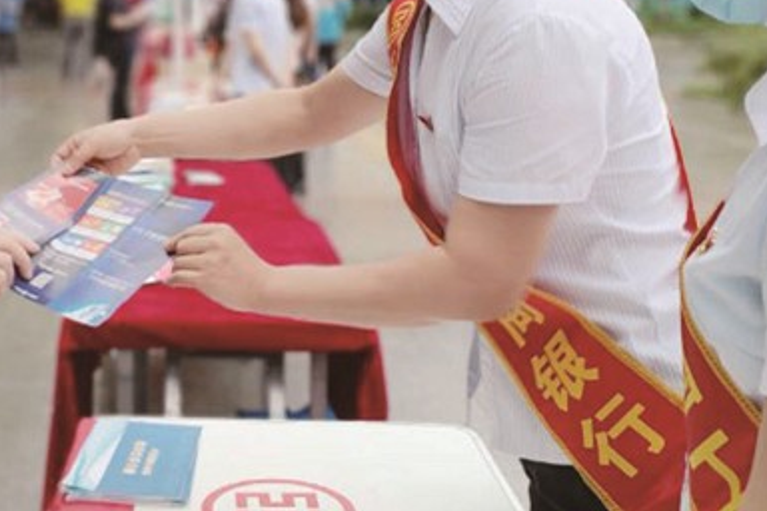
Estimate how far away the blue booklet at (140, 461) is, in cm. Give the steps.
Opposite edges: (74, 457), (196, 464)
Real size ≈ 18.3 cm
Apparent size = √((196 − 74)² + (464 − 457)²) = 122 px
Focal length ≈ 1360 px
Distance = focal length × real size ÷ apparent size = 1360 × 18.3 ÷ 122 = 204.0 cm
